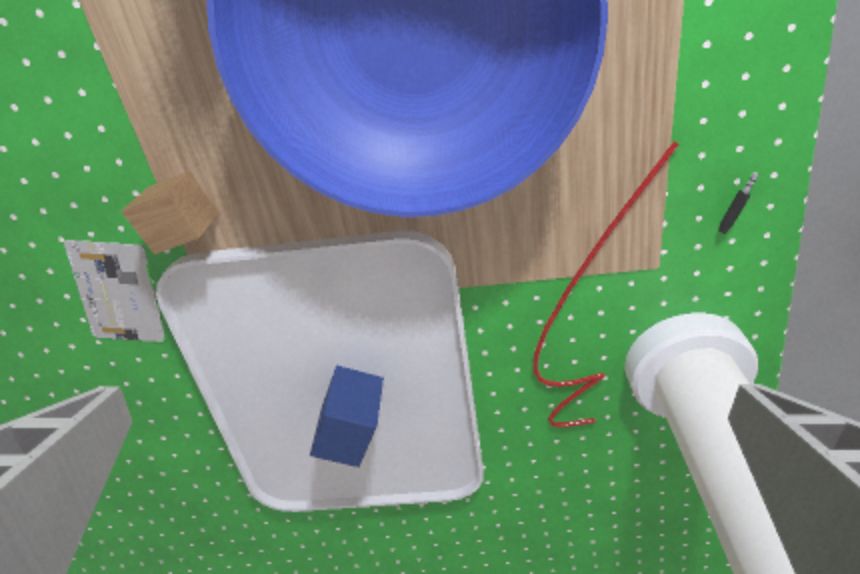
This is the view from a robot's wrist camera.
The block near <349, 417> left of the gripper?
yes
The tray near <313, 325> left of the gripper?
yes
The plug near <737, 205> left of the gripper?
no
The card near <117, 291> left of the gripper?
yes
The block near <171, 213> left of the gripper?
yes
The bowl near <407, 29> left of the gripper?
yes
